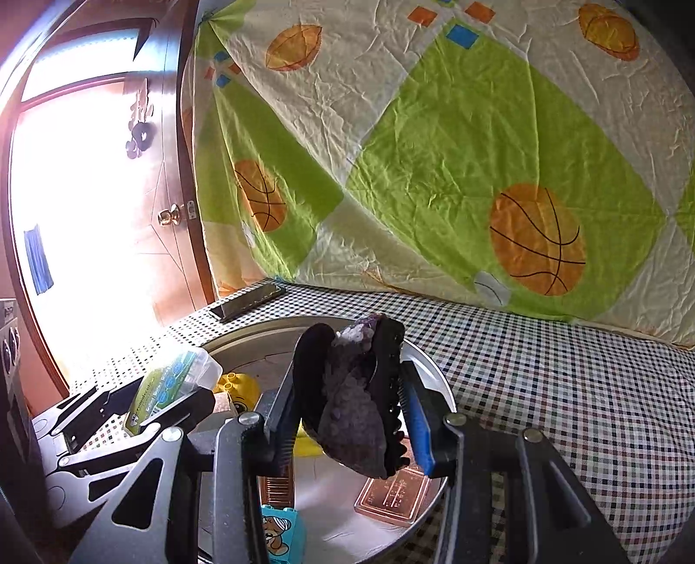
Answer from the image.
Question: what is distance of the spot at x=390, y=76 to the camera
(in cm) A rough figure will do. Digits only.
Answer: 29

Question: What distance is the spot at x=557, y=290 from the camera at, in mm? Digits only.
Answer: 306

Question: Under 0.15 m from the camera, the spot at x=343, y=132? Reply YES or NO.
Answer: NO

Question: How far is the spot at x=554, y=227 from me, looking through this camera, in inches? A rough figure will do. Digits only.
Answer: 11

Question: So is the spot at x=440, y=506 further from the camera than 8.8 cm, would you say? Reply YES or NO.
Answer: YES

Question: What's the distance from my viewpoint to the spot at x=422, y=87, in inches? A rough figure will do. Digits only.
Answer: 11

